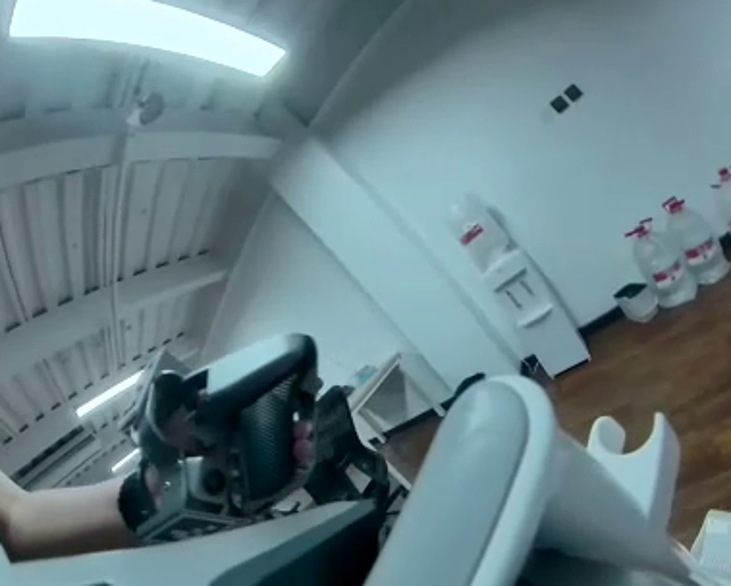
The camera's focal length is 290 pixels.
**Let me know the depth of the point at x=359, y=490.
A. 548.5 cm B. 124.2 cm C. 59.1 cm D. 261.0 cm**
B

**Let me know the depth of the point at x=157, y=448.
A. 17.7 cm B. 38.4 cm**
A

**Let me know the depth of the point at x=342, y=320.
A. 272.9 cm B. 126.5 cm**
A

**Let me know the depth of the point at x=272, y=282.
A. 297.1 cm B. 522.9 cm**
A

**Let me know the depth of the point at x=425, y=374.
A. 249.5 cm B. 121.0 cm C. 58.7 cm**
A

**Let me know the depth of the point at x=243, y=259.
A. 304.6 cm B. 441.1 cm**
A

